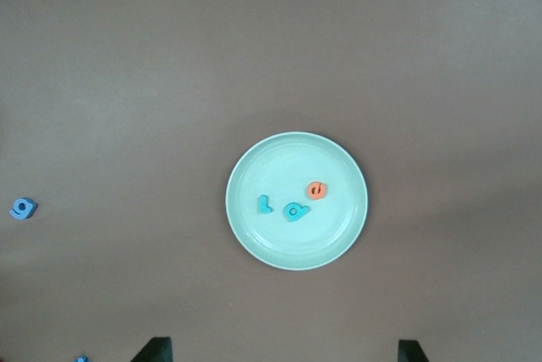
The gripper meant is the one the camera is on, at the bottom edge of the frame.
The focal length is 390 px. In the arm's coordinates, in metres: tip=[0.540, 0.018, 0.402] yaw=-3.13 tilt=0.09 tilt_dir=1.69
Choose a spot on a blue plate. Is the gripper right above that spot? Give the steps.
Blue plate: pixel (297, 189)
Where the gripper would land: (300, 191)
Gap right in the picture ≈ -0.005 m
Gap up in the picture ≈ 0.003 m
Picture right, in the arm's axes = (cos(yaw), sin(yaw)) = (cos(-3.13), sin(-3.13)) = (-1.000, -0.012)
Picture up, in the arm's axes = (-sin(yaw), cos(yaw)) = (0.012, -1.000)
Move = gap right × picture right + gap up × picture up = -0.005 × (-1.000, -0.012) + 0.003 × (0.012, -1.000) = (0.005, -0.003) m
Target = tip + move = (0.540, 0.018) + (0.005, -0.003) = (0.545, 0.015) m
Distance to move = √(0.005² + (-0.003)²) = 0.006 m
Lined up (within 0.02 m)? 0.006 < 0.02, so yes
